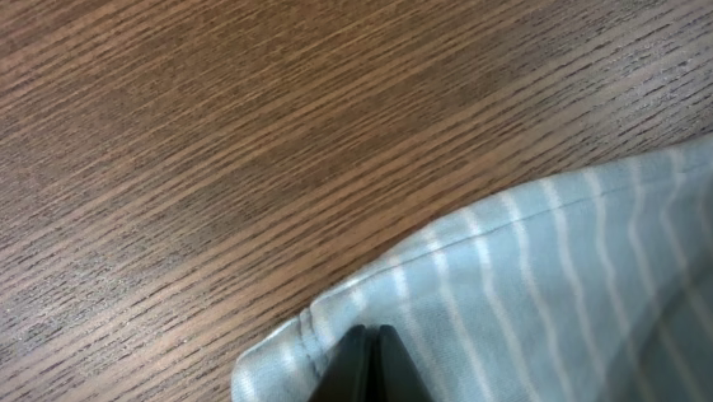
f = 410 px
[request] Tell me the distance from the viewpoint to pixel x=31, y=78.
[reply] From the lens, pixel x=31, y=78 is about 10.4 cm away.
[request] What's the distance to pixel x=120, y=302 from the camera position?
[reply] Along the camera's viewing axis, pixel x=120, y=302 is 10.3 cm out.
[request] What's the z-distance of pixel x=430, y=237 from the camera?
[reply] From the viewpoint of this photo, pixel x=430, y=237 is 10.2 cm away.
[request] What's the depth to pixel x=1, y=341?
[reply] From the lens, pixel x=1, y=341 is about 10.3 cm away.
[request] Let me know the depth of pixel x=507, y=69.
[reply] From the viewpoint of this photo, pixel x=507, y=69 is 10.4 cm away.
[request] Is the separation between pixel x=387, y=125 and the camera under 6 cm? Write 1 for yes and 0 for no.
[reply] 0
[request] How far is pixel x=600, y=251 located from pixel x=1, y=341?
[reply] The estimated distance from pixel x=1, y=341 to pixel x=600, y=251 is 14.9 cm.
